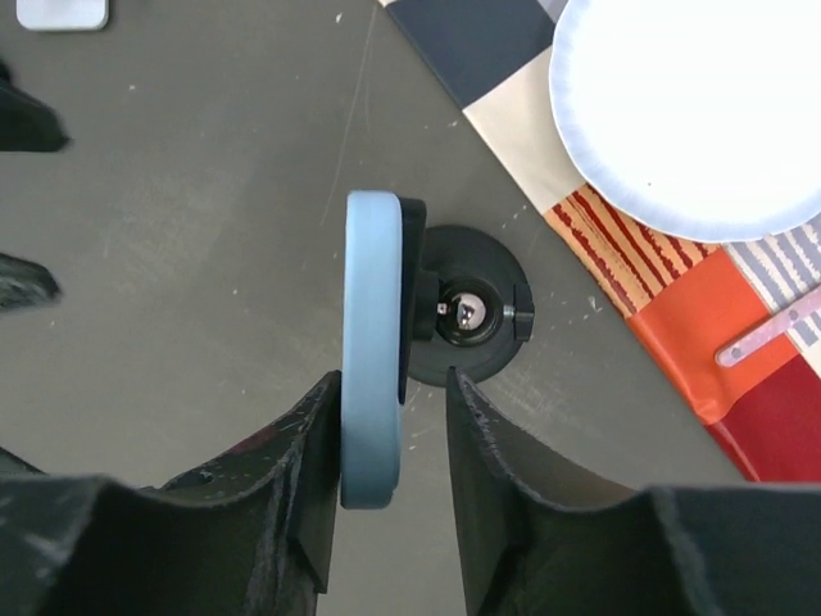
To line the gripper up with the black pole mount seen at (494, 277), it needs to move 6.0 cm to the right.
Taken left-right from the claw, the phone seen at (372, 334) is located 0.5 cm to the left.
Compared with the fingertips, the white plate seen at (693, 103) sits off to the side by 19.1 cm to the right.
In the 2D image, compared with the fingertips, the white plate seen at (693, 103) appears higher.
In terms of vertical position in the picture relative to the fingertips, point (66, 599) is further down.
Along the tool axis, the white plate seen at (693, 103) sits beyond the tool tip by 23.6 cm.
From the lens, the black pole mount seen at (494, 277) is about 33.6 cm away.
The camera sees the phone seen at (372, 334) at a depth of 11.3 cm.
